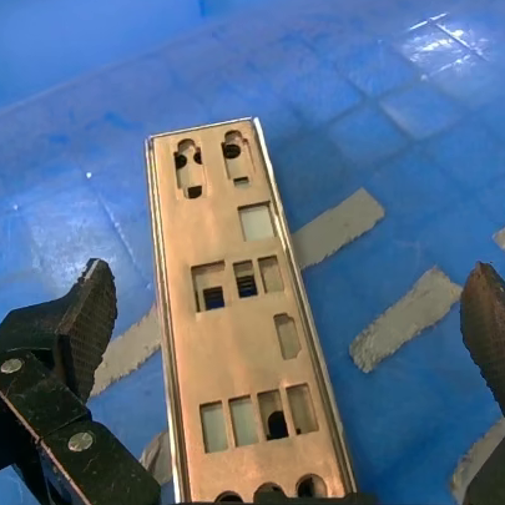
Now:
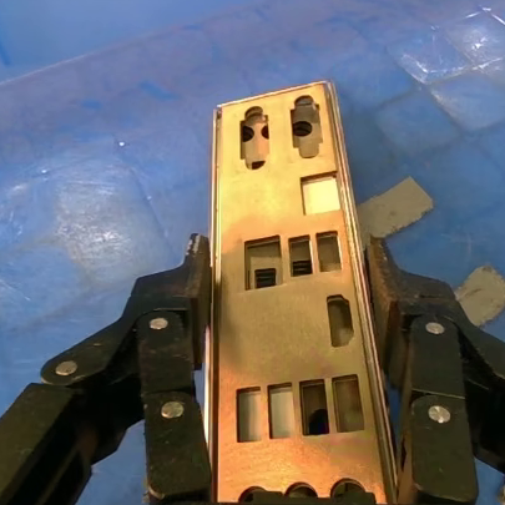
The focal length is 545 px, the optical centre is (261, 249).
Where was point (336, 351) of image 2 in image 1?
[286, 363]
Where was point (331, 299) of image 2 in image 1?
[277, 317]
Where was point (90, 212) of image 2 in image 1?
[61, 243]
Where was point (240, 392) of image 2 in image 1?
[203, 406]
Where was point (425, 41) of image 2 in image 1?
[373, 55]
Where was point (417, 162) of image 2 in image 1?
[368, 174]
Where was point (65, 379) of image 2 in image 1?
on the gripper
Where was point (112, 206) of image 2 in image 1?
[82, 236]
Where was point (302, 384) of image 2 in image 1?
[259, 395]
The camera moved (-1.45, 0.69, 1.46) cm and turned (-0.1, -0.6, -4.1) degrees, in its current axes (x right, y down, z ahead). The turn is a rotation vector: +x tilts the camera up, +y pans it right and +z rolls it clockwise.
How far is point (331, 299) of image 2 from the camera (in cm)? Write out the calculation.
In image 1: (277, 317)
Lens distortion: small
Without the rotation = (277, 317) rotated by (0.1, 0.6, 4.1) degrees = (278, 317)
Parallax in x = 278 - 331 = -53 px
Pixels from centre = 278 - 261 = 17 px
Depth = (focal length × move right - pixels from centre × move ahead) / parallax = (545 × (-1.45) - 17 × 1.46) / (-53) = (-790.25 - 24.82) / (-53) = -815.07 / (-53) = 15.4 cm
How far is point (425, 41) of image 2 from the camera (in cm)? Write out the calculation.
In image 1: (373, 55)
Lens distortion: small
Without the rotation = (373, 55) rotated by (0.1, 0.6, 4.1) degrees = (393, 62)
Parallax in x = 393 - 425 = -32 px
Pixels from centre = 393 - 261 = 132 px
Depth = (focal length × move right - pixels from centre × move ahead) / parallax = (545 × (-1.45) - 132 × 1.46) / (-32) = (-790.25 - 192.72) / (-32) = -982.97 / (-32) = 30.7 cm
